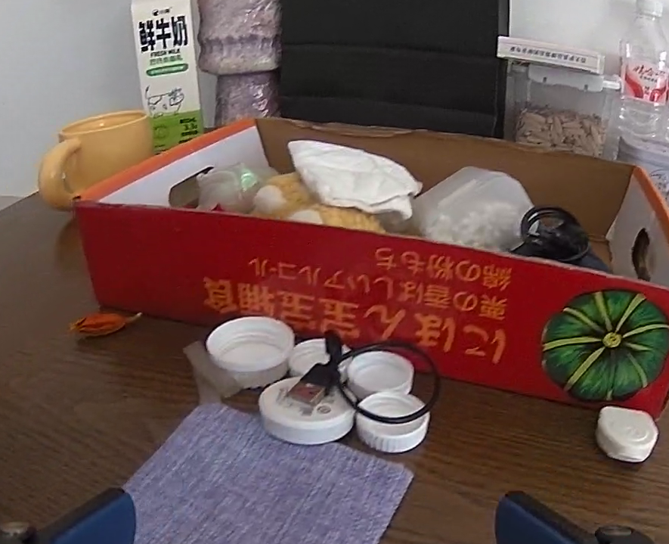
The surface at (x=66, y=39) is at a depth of 86.7 centimetres.
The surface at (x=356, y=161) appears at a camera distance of 36.7 centimetres.
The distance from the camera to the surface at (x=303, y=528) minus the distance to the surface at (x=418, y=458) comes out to -3.4 centimetres.
